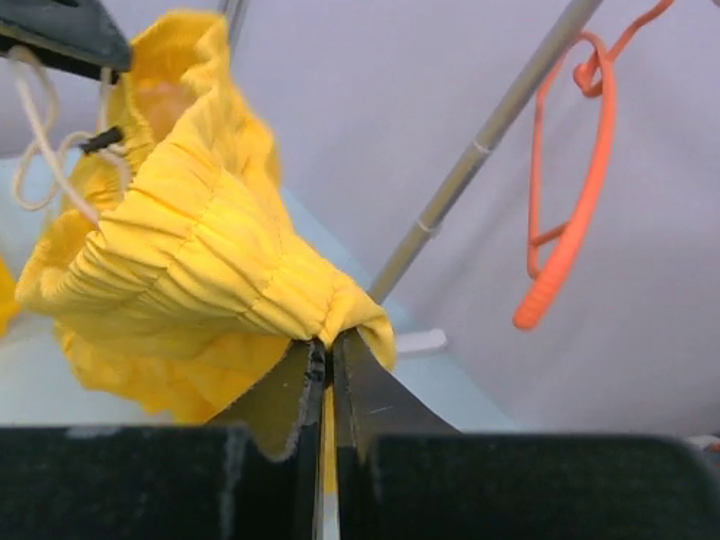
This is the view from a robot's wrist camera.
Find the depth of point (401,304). 87.1 centimeters
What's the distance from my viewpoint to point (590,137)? 62.6 centimeters
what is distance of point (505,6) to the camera 64.4 centimeters
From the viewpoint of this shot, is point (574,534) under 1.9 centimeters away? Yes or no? no
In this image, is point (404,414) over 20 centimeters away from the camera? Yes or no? no
